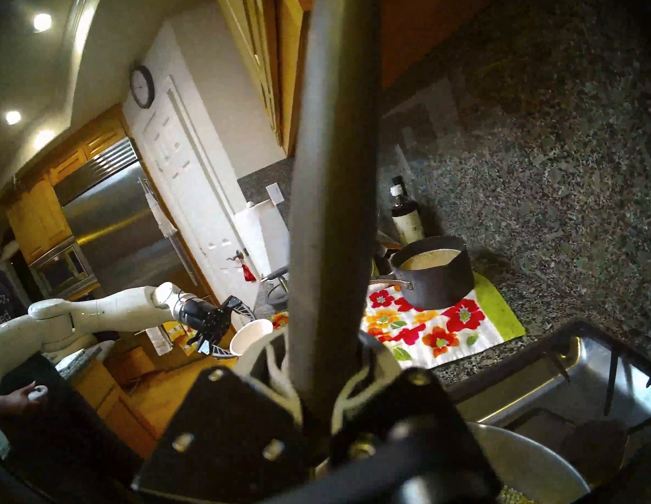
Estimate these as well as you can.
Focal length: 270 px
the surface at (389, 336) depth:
0.472 meters
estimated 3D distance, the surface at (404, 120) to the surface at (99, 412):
1.764 meters
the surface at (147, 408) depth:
1.983 meters
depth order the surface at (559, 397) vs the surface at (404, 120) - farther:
the surface at (404, 120)
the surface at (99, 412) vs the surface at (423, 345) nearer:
the surface at (423, 345)
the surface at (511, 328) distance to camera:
0.382 meters
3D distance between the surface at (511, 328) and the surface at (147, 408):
2.710 meters
